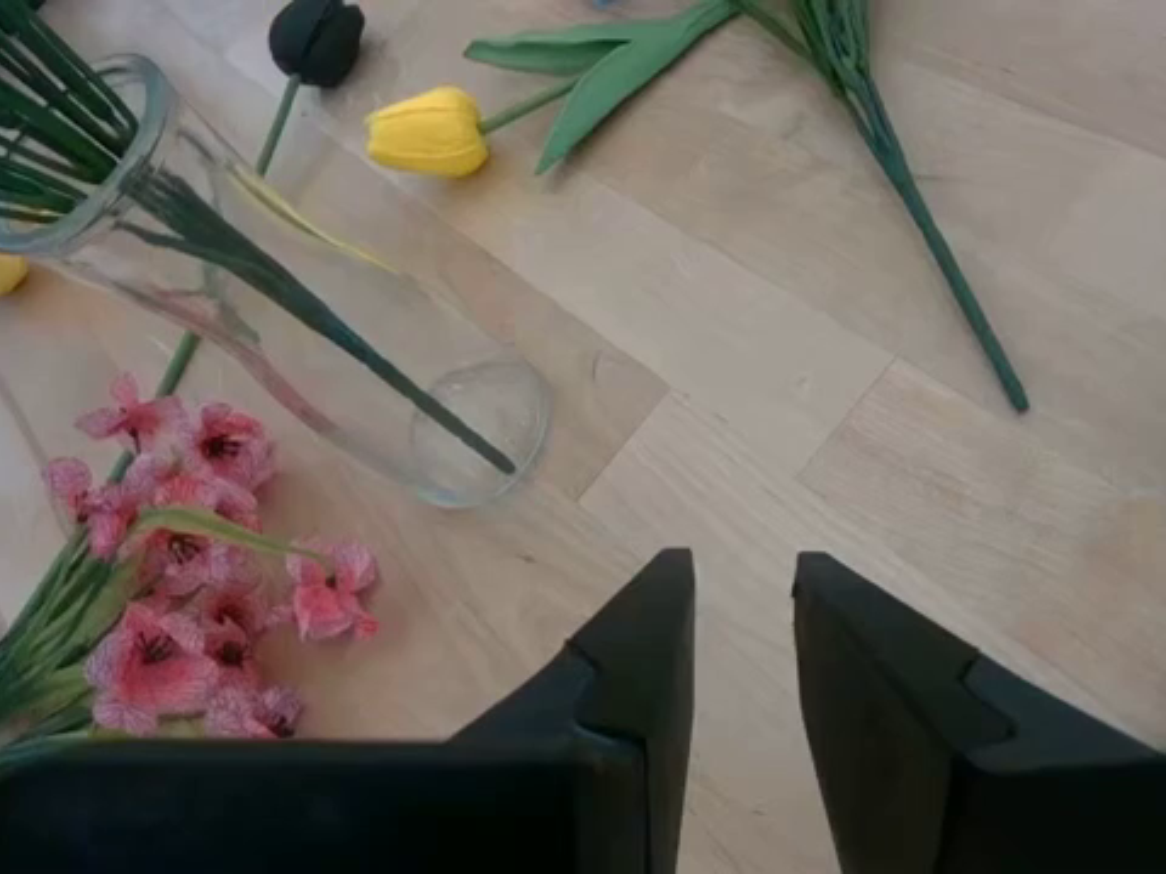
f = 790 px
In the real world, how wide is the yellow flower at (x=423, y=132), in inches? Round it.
1 inch

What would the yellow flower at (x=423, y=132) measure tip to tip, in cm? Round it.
4 centimetres

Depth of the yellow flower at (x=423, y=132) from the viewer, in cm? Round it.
30 centimetres

